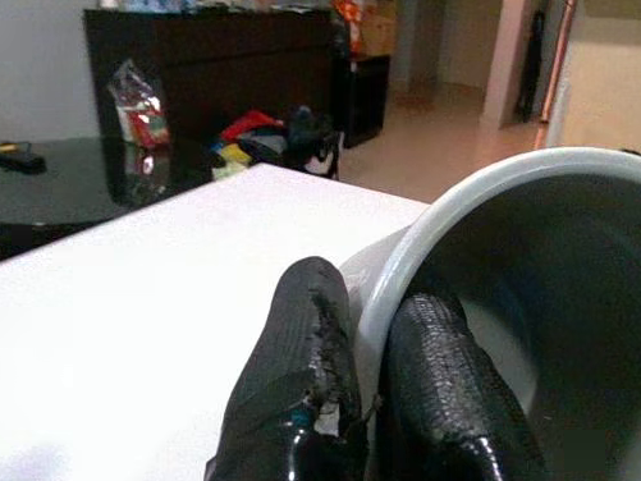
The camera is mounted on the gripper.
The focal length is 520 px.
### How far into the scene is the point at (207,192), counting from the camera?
Its depth is about 609 millimetres.

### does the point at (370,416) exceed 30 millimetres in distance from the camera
Yes.

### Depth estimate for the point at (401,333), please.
It's roughly 72 millimetres from the lens.

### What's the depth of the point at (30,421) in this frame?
Around 287 millimetres.

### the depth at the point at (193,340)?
It's 355 millimetres away.

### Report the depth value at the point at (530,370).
Its depth is about 143 millimetres.

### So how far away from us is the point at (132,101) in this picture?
Roughly 1496 millimetres from the viewpoint.

